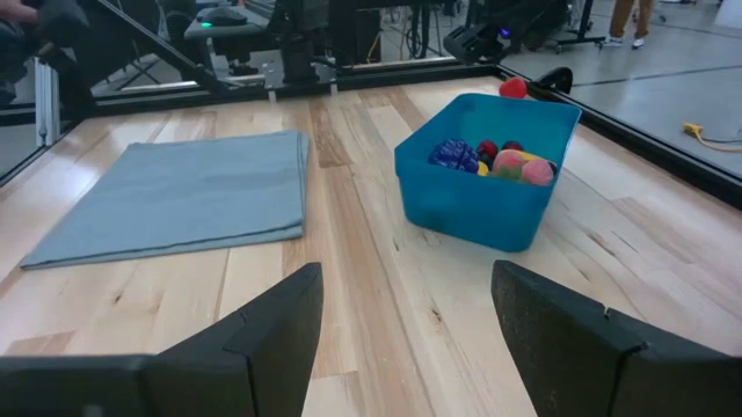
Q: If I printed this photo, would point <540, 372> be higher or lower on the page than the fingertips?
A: Lower.
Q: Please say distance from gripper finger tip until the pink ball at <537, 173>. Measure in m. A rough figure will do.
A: About 0.26 m.
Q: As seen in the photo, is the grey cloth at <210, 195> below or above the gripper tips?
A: Above.
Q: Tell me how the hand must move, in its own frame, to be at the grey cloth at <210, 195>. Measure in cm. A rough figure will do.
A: 18 cm to the left, 7 cm down, 27 cm forward.
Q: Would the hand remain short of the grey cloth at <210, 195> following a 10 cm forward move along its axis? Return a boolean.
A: True
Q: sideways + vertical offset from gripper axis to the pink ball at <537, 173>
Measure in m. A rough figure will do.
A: 0.13 m to the right, 0.03 m down.
